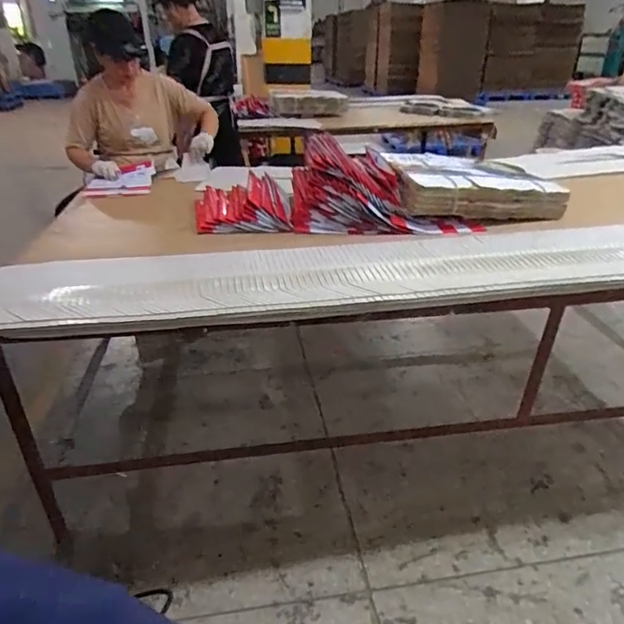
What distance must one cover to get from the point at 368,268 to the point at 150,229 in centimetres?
80.0

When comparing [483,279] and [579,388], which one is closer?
[483,279]

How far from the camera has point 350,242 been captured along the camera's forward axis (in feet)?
4.980

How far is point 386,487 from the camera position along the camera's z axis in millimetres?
1602

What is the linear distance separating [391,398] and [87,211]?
129.5 centimetres

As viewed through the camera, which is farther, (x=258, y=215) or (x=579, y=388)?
(x=579, y=388)

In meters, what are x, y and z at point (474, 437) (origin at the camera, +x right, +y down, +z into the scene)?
(0.576, 0.445, 1.781)

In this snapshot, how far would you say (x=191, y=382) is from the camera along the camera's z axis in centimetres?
212.7

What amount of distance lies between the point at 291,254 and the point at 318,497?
0.741 m

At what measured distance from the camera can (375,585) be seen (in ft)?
4.275

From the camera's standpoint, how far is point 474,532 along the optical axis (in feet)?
4.739

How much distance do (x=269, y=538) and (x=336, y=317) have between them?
0.749 meters

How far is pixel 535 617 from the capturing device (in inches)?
48.49

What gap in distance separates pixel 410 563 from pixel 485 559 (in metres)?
0.205

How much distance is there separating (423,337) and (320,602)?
1.466m

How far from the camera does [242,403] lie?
1992 millimetres

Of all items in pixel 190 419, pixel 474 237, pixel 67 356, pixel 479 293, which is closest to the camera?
pixel 479 293

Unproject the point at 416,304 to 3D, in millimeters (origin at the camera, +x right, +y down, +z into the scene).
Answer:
(235, -17, 1122)

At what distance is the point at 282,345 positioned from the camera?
88.82 inches

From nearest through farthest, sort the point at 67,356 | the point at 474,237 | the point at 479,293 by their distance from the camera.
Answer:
the point at 479,293
the point at 474,237
the point at 67,356

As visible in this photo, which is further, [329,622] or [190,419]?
[190,419]

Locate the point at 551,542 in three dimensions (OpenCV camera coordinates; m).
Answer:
(0.680, 0.655, 1.424)

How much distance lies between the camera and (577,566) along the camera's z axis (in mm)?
1360
